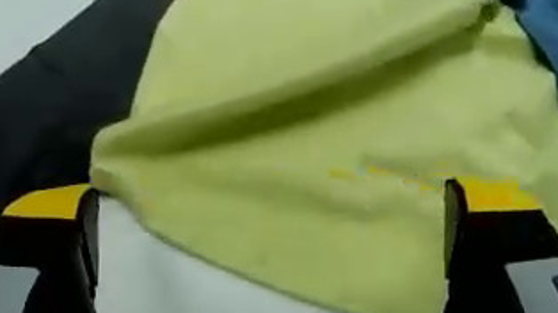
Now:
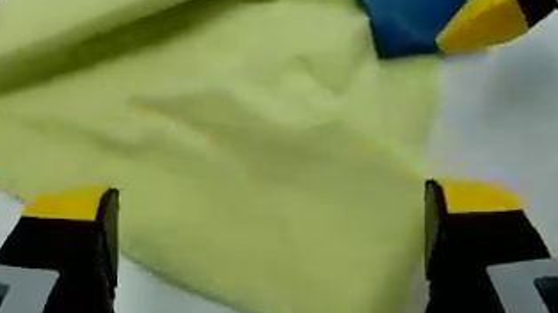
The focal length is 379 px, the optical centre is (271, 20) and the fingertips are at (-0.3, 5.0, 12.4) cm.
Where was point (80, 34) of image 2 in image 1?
[291, 90]
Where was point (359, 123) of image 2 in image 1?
[556, 172]
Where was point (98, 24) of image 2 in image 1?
[312, 79]
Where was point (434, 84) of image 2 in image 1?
out of view
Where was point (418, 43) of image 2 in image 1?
out of view
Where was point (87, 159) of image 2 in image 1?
[315, 225]
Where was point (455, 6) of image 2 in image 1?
out of view
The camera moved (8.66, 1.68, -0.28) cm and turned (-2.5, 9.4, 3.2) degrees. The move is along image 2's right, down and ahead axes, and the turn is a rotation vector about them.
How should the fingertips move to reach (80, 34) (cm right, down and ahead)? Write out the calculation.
Match in image 1: (291, 90)
Lens distortion: too large to triangulate
Estimated depth ≈ 18.2 cm
Right of the camera ≈ -10.1 cm
Down from the camera ≈ 0.8 cm
From the fingertips = (right, down, depth) - fingertips = (-10.1, 0.8, 18.2) - (-0.3, 5.0, 12.4) = (-9.8, -4.2, 5.8) cm
Between the fingers? no
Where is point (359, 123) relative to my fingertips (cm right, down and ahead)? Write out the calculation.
Match in image 1: (556, 172)
Lens distortion: too large to triangulate
Estimated depth ≈ 17.6 cm
Right of the camera ≈ 4.3 cm
Down from the camera ≈ 5.0 cm
From the fingertips = (right, down, depth) - fingertips = (4.3, 5.0, 17.6) - (-0.3, 5.0, 12.4) = (4.6, 0.0, 5.2) cm
Between the fingers? no
